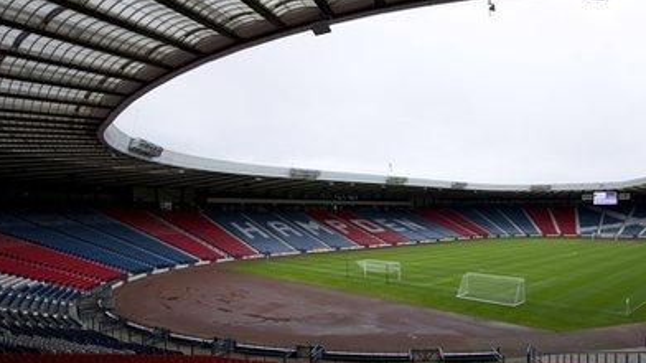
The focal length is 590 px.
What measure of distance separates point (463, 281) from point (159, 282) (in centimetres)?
2530

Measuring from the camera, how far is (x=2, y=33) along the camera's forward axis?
21.7 m

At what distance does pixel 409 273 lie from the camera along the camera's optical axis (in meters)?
53.8

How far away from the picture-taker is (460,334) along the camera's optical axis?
31.1 m

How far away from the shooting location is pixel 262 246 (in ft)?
237

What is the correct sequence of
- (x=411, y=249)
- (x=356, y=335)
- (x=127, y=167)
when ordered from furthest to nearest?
(x=411, y=249) > (x=127, y=167) > (x=356, y=335)

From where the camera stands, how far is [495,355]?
85.5 ft

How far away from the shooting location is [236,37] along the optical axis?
24.0 meters

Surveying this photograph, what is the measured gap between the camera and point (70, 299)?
39939 mm

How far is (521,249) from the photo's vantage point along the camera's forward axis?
7074cm

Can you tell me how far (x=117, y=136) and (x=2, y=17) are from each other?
2082 centimetres

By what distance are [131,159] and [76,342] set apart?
21277 mm

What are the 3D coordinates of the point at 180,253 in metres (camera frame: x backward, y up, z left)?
(-62.63, -7.53, 14.54)

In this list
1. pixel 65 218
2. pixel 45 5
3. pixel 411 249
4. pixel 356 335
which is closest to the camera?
pixel 45 5

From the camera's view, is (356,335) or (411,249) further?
(411,249)

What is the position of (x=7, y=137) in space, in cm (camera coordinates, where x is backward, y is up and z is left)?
(-3787, 249, 1859)

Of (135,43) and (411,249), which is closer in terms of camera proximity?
(135,43)

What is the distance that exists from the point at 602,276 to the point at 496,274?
29.2 feet

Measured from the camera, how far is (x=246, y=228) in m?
77.3

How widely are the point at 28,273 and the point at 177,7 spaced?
30.2m

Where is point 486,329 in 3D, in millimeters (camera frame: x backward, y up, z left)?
(-31784, -8334, -9256)

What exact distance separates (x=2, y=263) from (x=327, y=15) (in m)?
34.1

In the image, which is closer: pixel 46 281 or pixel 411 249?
pixel 46 281
